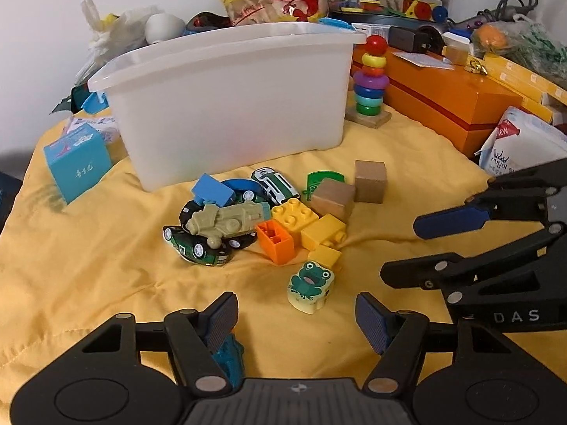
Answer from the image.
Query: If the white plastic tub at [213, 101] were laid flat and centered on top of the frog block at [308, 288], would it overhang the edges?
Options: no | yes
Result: yes
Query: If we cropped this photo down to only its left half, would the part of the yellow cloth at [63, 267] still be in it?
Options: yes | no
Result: yes
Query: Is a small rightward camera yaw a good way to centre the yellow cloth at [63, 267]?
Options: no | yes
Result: no
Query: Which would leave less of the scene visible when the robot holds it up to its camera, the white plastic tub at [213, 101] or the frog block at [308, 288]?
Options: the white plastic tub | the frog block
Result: the white plastic tub
